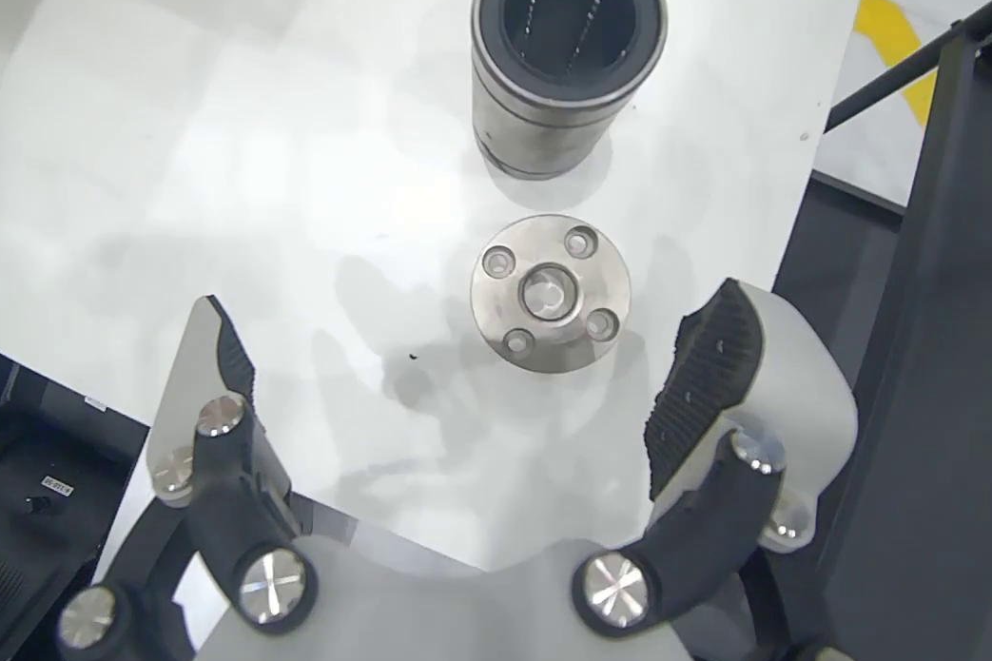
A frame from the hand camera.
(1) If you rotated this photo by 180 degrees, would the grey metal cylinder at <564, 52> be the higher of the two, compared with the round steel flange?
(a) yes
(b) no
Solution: (b)
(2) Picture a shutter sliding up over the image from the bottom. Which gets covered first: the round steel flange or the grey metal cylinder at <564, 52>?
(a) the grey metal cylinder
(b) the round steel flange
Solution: (b)
